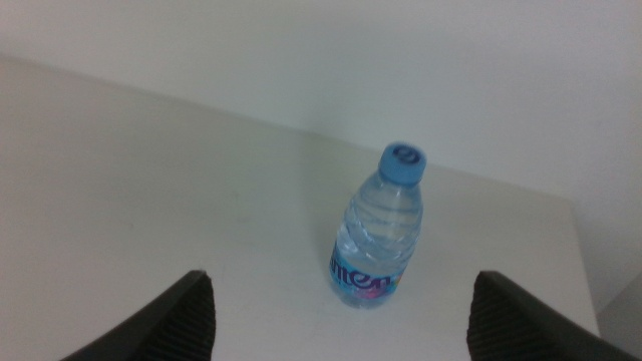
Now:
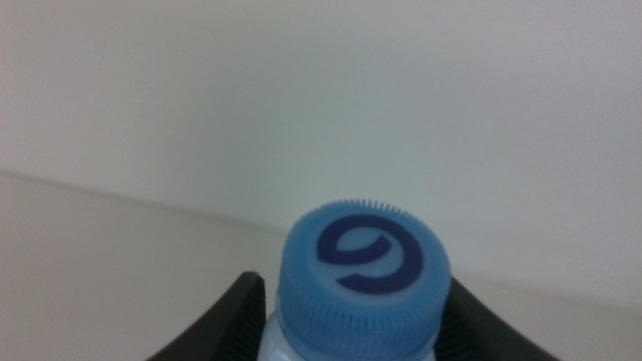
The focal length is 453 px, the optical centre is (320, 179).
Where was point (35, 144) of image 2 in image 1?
[154, 63]
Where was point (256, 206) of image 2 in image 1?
[302, 114]
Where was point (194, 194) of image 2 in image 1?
[260, 103]
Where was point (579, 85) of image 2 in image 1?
[512, 41]
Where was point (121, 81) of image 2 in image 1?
[221, 23]
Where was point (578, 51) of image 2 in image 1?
[511, 19]
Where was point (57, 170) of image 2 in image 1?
[166, 83]
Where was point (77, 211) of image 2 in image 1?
[181, 111]
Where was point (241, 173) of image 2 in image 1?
[294, 90]
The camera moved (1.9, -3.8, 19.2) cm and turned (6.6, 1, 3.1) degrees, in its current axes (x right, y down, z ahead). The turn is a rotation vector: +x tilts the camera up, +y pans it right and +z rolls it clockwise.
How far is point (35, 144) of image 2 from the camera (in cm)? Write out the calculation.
Same point in image 1: (154, 63)
Lens distortion: small
Corrected for the turn = (154, 63) rotated by (-6.6, -1, -3.1) degrees = (144, 126)
Shift in x = 144 - 35 = 109 px
Pixels from centre = 144 - 320 = -176 px
Depth = (focal length * move right - pixels from centre * move ahead) / shift = (453 * 1.9 - (-176) * 19.2) / 109 = (860.7 - (-3379.2)) / 109 = 4239.9 / 109 = 38.9 cm
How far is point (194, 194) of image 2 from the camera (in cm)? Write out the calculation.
Same point in image 1: (260, 103)
Lens distortion: small
Corrected for the turn = (260, 103) rotated by (-6.6, -1, -3.1) degrees = (250, 159)
Shift in x = 250 - 194 = 56 px
Pixels from centre = 250 - 320 = -70 px
Depth = (focal length * move right - pixels from centre * move ahead) / shift = (453 * 1.9 - (-70) * 19.2) / 56 = (860.7 - (-1344)) / 56 = 2204.7 / 56 = 39.4 cm
